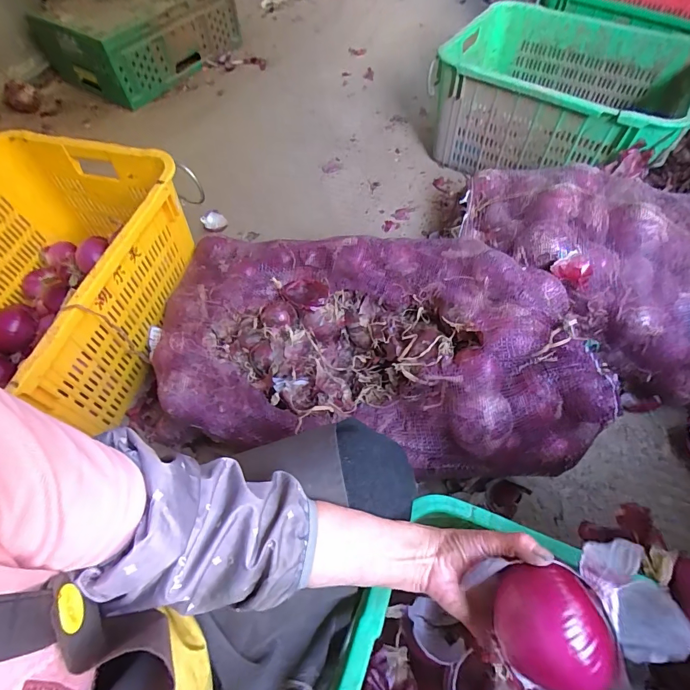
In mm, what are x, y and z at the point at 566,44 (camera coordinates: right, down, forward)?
(601, -816, 1061)

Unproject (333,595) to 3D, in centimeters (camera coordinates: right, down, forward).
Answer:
(-1.3, 28.1, 43.8)

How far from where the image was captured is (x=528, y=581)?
30.8 cm

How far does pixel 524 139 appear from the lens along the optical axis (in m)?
0.987

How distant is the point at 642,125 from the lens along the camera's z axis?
0.792 meters

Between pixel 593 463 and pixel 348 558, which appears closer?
pixel 348 558

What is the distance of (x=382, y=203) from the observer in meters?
1.109

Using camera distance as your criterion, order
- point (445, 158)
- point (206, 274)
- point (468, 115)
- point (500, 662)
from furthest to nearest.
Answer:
point (445, 158), point (468, 115), point (206, 274), point (500, 662)

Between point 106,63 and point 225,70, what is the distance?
41.8cm

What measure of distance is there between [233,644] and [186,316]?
61.5cm

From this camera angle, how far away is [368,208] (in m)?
1.120

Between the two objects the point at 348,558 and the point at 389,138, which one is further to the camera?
the point at 389,138

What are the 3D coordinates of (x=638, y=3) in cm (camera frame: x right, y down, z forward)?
(77.2, -89.8, 102.9)

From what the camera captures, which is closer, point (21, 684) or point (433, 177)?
point (21, 684)

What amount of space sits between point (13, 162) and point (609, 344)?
4.211 feet

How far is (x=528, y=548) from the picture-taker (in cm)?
31.3

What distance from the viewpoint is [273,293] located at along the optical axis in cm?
84.5

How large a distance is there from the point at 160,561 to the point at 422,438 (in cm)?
47.3

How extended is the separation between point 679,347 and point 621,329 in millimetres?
103

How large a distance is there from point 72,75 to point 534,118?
1.609 metres

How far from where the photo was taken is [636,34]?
1009 mm

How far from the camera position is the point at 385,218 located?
1.095m

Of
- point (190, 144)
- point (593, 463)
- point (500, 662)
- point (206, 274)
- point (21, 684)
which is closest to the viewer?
point (21, 684)
